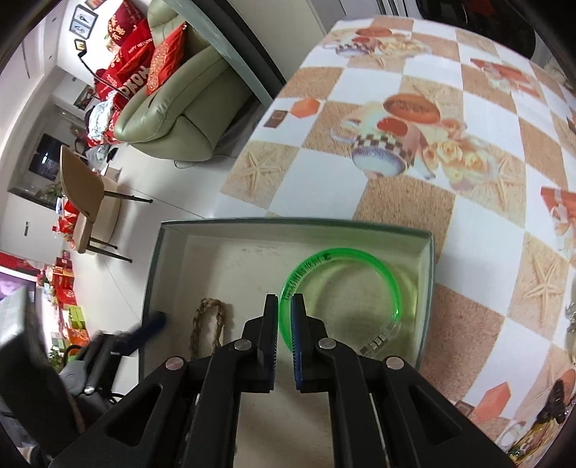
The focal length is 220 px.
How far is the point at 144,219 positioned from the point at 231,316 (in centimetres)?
152.6

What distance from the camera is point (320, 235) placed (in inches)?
5.30

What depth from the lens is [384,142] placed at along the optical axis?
0.488 feet

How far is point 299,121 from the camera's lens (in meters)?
0.190

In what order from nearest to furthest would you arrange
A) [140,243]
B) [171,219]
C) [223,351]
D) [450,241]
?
[223,351]
[450,241]
[171,219]
[140,243]

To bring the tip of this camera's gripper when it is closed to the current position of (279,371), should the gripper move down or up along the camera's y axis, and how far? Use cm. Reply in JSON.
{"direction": "down", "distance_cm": 5.1}

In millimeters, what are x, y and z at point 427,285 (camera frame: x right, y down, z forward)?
(74, 20, 94)

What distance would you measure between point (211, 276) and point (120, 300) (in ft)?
5.454

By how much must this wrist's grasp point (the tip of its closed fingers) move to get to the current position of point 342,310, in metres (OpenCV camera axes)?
(0.036, 0.004, 0.001)

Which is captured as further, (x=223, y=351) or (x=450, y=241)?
(x=450, y=241)

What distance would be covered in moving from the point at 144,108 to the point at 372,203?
1.143 metres

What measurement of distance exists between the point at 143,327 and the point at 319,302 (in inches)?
6.03

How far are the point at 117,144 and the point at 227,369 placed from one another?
12.545ft

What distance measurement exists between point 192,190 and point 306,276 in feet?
3.817

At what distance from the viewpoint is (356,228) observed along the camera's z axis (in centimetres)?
11.4

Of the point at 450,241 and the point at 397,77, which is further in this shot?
the point at 397,77

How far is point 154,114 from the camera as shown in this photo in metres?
0.592

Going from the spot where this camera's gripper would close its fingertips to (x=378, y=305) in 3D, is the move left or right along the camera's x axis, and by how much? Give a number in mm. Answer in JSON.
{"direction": "right", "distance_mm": 58}

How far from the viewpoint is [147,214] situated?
1.340 meters

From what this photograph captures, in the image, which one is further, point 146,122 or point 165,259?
point 146,122

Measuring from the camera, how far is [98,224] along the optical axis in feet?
4.636

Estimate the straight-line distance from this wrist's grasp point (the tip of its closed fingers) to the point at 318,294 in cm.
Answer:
2.5

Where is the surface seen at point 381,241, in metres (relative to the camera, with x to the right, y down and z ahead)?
(0.055, -0.003, 0.116)

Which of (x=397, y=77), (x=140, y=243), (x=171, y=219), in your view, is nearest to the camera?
(x=397, y=77)

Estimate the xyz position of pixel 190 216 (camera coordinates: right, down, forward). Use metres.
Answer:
(-0.480, -0.155, 1.090)

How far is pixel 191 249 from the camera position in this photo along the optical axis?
0.670 feet

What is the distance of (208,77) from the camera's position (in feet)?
2.035
